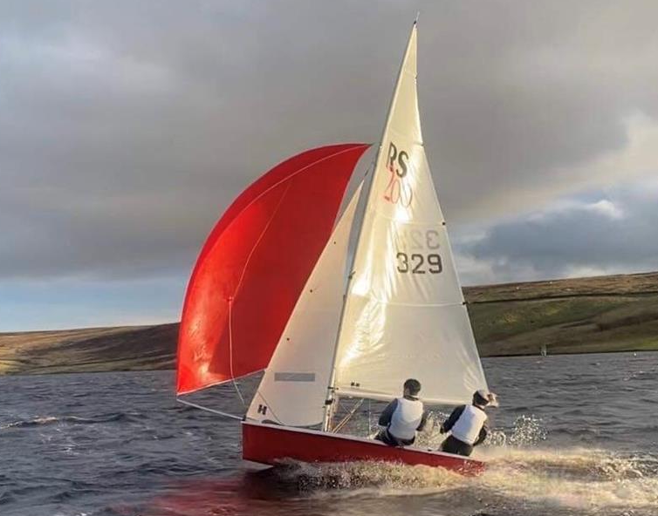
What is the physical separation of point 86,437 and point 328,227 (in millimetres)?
19446

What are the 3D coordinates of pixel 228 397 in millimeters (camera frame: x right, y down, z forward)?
(-8358, 11613, 60104)

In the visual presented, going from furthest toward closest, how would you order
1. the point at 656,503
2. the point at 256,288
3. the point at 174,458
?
the point at 174,458
the point at 256,288
the point at 656,503

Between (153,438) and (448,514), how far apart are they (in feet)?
64.0

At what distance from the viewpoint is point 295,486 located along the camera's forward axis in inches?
746

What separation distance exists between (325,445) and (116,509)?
18.2 feet

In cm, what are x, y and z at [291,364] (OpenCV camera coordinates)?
(-101, 290, 1966)

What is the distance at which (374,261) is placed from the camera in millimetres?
19826

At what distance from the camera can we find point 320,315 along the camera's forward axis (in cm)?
1998

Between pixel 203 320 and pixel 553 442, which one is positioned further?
pixel 553 442

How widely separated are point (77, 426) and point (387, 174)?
26.5m

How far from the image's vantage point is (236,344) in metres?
19.6

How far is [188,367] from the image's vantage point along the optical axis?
1898cm

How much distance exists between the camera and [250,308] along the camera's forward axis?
64.8ft

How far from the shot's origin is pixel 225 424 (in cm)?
3768

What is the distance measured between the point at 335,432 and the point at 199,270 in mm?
5530

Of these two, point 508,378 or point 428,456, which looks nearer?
point 428,456

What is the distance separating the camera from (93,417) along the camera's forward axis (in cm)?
4344

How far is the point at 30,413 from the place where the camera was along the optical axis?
48.7 metres

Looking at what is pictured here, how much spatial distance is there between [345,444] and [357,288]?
4.08 meters

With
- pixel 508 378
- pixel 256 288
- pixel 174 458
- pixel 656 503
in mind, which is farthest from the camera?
pixel 508 378

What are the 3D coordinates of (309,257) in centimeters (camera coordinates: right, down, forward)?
(-56, -1, 2051)
